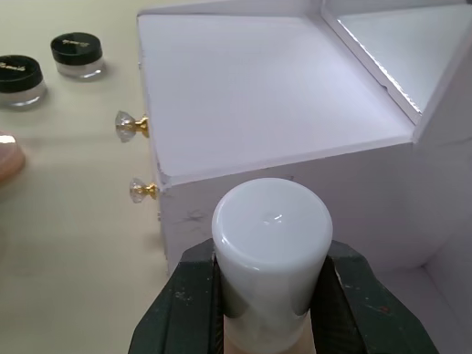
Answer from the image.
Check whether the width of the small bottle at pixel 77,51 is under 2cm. No
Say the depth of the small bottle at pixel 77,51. Approximately 37.7cm
